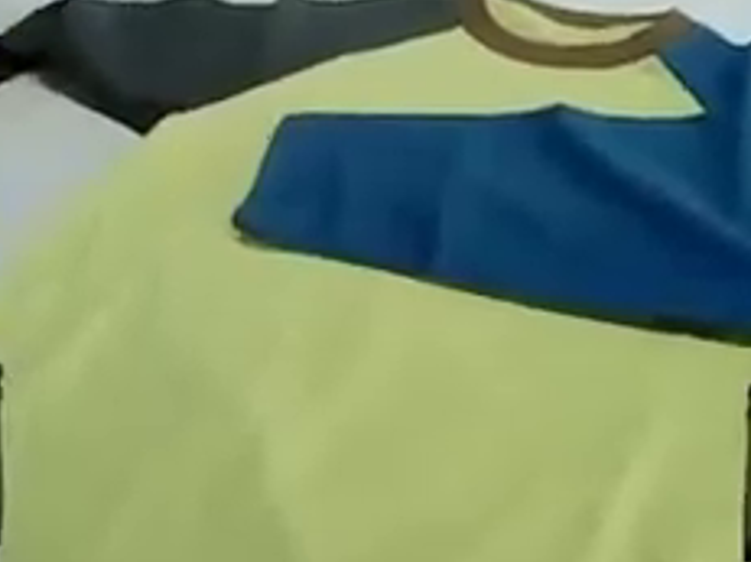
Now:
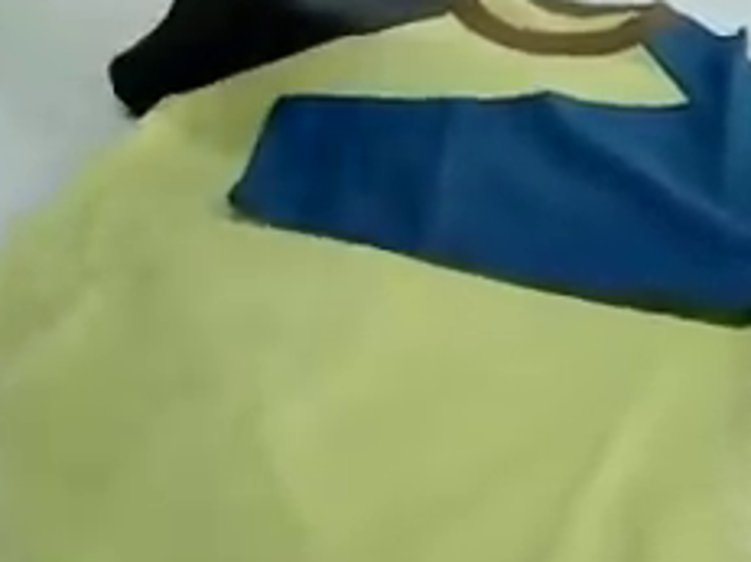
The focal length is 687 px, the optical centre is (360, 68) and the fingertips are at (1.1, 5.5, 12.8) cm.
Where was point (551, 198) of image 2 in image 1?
[564, 216]
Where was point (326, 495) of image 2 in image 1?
[334, 521]
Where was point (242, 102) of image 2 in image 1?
[247, 120]
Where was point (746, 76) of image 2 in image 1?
out of view
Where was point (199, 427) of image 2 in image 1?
[205, 452]
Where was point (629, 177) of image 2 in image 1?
[645, 192]
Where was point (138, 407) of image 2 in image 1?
[143, 433]
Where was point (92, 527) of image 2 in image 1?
[96, 556]
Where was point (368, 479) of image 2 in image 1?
[377, 504]
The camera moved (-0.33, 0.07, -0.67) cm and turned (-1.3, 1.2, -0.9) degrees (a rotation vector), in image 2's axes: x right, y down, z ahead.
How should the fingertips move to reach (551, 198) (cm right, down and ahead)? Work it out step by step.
Same point in image 1: (564, 216)
Lens distortion: small
With the camera's turn undone = (564, 216) rotated by (1.3, -1.2, 0.9) degrees = (545, 202)
Parallax in x = 545 - 551 = -6 px, too small to triangulate
Depth by eye ≈ 28.1 cm
Right of the camera ≈ 8.1 cm
Down from the camera ≈ 5.5 cm
Offset = (right, down, depth) - fingertips = (8.1, 5.5, 28.1) - (1.1, 5.5, 12.8) = (7.0, 0.0, 15.3) cm
Would closing now pinch that exact spot? no
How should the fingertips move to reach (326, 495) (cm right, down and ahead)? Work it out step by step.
Same point in image 1: (334, 521)
Lens distortion: large, but it mostly cancels out here
With the camera's turn undone = (334, 521) rotated by (1.3, -1.2, 0.9) degrees = (313, 499)
Parallax in x = 313 - 326 = -13 px
Pixels from centre = 313 - 360 = -47 px
Depth = (focal length · move right - pixels from centre · move ahead) / parallax = (687 · (-0.33) - (-47) · (-0.67)) / (-13) = (-226.71 - 31.49) / (-13) = -258.2 / (-13) = 19.9 cm
Right of the camera ≈ -1.1 cm
Down from the camera ≈ 14.4 cm
Offset = (right, down, depth) - fingertips = (-1.1, 14.4, 19.9) - (1.1, 5.5, 12.8) = (-2.2, 8.9, 7.1) cm
Would closing now pinch that exact spot? no
